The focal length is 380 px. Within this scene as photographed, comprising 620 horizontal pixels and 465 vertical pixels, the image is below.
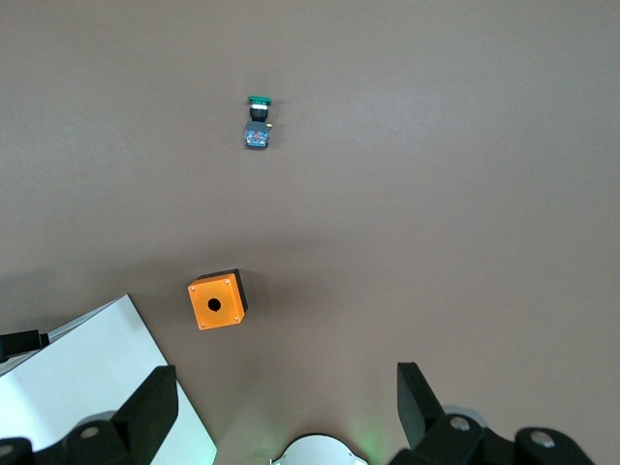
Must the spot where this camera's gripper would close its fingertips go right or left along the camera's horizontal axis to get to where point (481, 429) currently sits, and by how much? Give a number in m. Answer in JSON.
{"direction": "right", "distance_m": 0.058}

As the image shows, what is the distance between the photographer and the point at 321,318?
67.8 cm

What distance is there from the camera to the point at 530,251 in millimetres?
641

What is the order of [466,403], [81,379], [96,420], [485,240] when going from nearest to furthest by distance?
[96,420], [81,379], [485,240], [466,403]

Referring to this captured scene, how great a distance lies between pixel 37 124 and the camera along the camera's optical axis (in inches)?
25.02

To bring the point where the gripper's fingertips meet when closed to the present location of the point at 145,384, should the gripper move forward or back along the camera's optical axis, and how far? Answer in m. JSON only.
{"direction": "back", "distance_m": 0.032}

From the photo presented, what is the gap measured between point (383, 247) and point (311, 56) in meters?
0.336

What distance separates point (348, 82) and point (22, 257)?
2.156 feet

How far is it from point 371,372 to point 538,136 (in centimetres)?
49.8

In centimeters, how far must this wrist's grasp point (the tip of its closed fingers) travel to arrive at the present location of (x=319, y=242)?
49.2

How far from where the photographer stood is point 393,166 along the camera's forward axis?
62.5 centimetres

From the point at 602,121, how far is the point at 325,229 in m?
0.481

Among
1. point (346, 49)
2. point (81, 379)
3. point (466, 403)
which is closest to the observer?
point (81, 379)

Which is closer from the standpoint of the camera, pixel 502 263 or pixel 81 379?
pixel 81 379

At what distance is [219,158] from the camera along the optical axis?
635 millimetres

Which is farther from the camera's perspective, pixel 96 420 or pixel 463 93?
pixel 463 93

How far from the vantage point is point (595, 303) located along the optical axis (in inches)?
25.70

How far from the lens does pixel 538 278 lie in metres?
0.649

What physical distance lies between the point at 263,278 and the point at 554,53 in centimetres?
59.8

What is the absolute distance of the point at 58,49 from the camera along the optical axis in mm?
613

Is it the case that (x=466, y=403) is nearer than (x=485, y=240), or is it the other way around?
(x=485, y=240)

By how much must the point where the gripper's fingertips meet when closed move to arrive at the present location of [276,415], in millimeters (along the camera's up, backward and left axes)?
(-288, -553, 58)

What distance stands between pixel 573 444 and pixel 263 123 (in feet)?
1.876

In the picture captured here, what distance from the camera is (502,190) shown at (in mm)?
625

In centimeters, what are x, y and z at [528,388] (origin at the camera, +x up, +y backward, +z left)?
(-28.7, -68.7, -40.0)

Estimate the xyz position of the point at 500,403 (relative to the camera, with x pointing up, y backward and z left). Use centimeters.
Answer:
(-31.7, -69.4, -35.1)

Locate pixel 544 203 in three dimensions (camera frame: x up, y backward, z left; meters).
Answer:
(0.051, -0.626, -0.392)
